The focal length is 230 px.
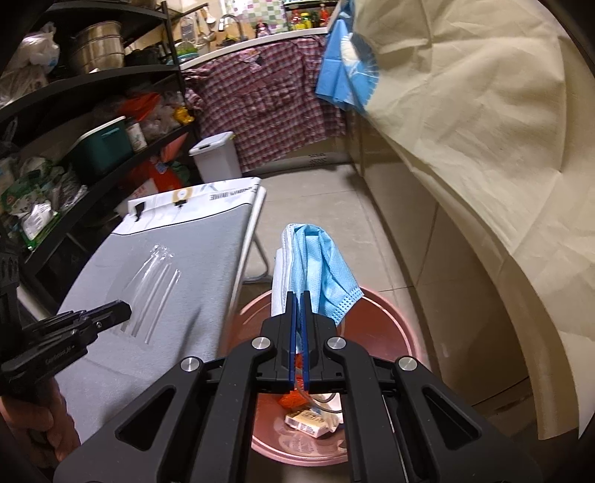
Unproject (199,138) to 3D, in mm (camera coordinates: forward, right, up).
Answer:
(1128, -562, 608)

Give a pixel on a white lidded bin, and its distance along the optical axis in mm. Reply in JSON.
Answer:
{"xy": [218, 156], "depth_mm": 1007}

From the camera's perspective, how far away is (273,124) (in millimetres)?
1099

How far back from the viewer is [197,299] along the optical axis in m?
0.277

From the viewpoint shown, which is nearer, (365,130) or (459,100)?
(459,100)

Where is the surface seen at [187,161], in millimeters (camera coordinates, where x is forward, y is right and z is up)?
(1139, -626, 468)

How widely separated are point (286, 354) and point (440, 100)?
0.263 m

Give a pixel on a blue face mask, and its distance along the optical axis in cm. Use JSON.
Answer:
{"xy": [316, 264], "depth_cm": 15.2}

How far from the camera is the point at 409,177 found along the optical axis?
42.5cm

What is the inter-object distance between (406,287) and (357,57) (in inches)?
25.39

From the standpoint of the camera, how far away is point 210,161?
101.1 centimetres

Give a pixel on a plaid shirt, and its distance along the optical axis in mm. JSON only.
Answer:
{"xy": [275, 100], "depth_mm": 1012}

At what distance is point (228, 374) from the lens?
2.43 inches

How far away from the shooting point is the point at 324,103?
1.010 m

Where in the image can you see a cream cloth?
(483, 130)

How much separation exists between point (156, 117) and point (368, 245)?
44.43 inches

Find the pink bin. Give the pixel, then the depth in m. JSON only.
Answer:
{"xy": [379, 327], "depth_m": 0.295}

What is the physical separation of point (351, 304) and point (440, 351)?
1.106 ft

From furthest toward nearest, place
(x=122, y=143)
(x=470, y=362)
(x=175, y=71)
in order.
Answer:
(x=175, y=71) > (x=122, y=143) > (x=470, y=362)

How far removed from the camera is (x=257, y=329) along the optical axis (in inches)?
12.59

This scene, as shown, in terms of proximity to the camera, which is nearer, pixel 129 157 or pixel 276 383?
pixel 276 383

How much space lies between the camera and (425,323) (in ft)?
1.614
